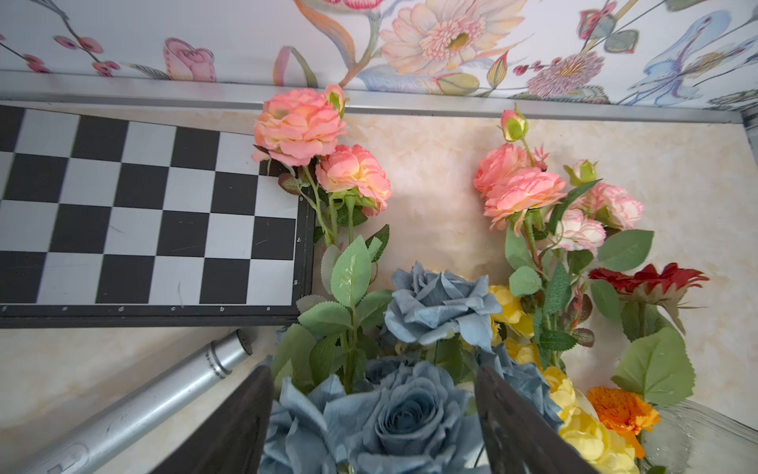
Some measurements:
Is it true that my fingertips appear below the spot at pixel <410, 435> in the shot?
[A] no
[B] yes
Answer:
[A] no
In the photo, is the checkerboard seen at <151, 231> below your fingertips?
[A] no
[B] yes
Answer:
[A] no
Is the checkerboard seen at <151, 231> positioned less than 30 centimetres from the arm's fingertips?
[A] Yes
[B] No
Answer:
[A] Yes
